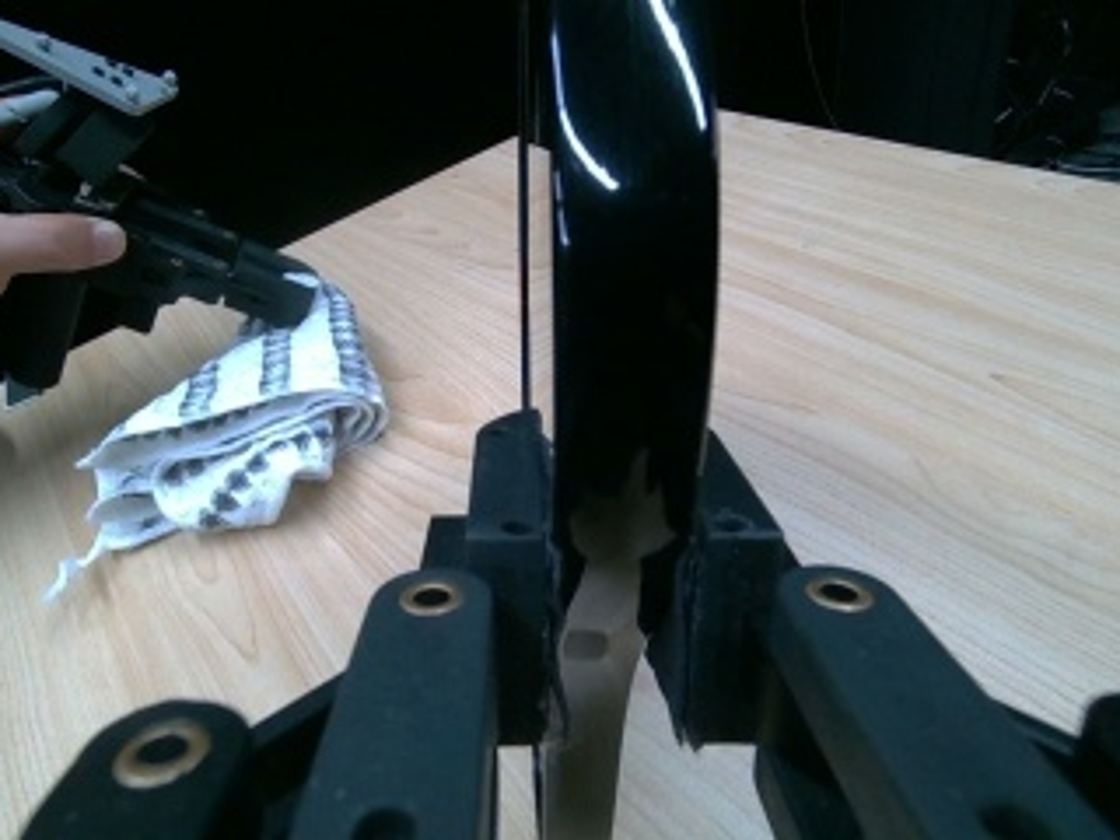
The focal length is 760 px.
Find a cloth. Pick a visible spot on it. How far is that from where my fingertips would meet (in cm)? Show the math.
Where the fingertips would meet: pixel (587, 464), depth ~ 11.2 cm
Cloth: pixel (278, 407), depth ~ 32.7 cm
Forward = object depth - fingertip depth = 32.7 - 11.2 = 21.5 cm
Right of the fingertips ~ -11.6 cm
Down from the fingertips ~ -1.2 cm
Total distance = sqrt(forward**2 + right**2 + down**2) = sqrt(21.5**2 + (-11.6)**2 + (-1.2)**2) = 24.5 cm
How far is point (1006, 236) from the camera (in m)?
0.382
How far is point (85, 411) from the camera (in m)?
0.427
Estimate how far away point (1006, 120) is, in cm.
146.6
